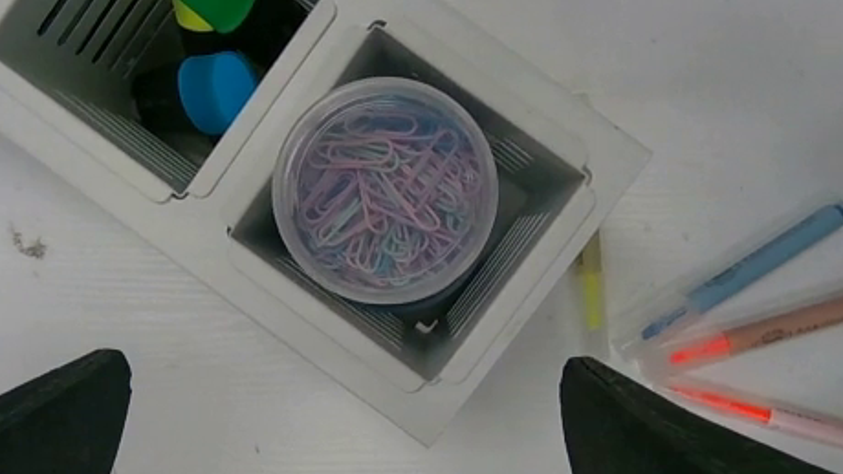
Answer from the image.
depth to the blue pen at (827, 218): 314 mm
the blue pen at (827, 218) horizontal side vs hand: right
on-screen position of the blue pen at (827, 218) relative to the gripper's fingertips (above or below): above
